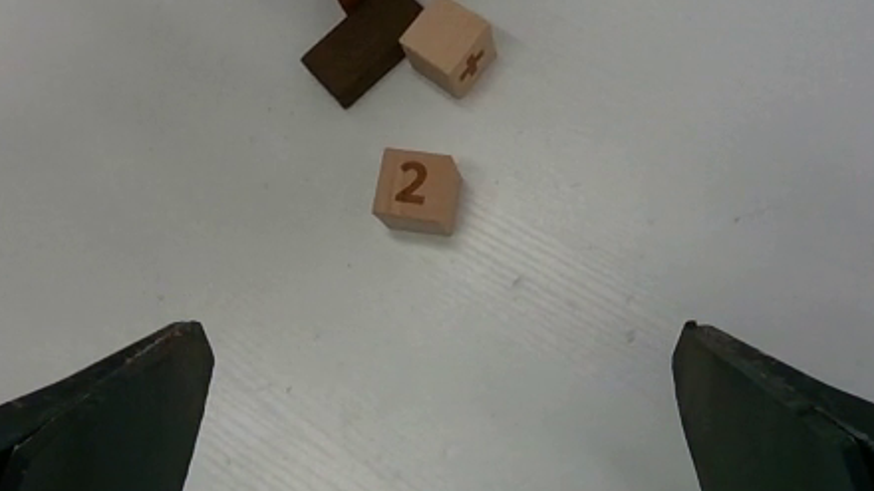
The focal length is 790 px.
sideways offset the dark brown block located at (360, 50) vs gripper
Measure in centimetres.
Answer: 3.7 centimetres to the left, approximately.
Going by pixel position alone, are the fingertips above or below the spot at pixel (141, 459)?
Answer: The fingertips appear above the spot at pixel (141, 459) in the photo.
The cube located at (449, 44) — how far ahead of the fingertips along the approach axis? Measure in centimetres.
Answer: About 20.4 centimetres.
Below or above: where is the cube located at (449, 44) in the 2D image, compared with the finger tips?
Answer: In the 2D image, the cube located at (449, 44) is above the finger tips.
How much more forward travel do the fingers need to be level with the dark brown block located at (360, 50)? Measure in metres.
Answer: Close to 0.221 metres.
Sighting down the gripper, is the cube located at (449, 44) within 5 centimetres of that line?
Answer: No
